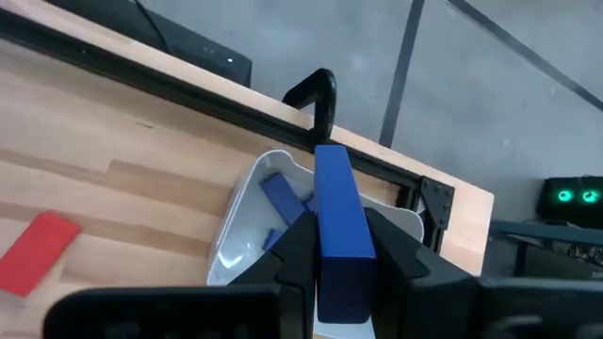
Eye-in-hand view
farther from camera: the purple bin @ <247, 221> or the upright purple bar @ <339, 226>? The purple bin.
For this image, determine the depth of the spot at pixel <587, 100>. 2182 mm.
Tell me the distance from the viewpoint to the spot at pixel <415, 246>. 77 mm.
Looking from the camera, how much further away is the spot at pixel <565, 18> than the spot at pixel <255, 245>? 1829 mm.
From this vantage point, how far off is the spot at pixel <338, 306>? 80 mm.
Is the spot at pixel <466, 165> nearer the camera than the spot at pixel <124, 163> is? No.
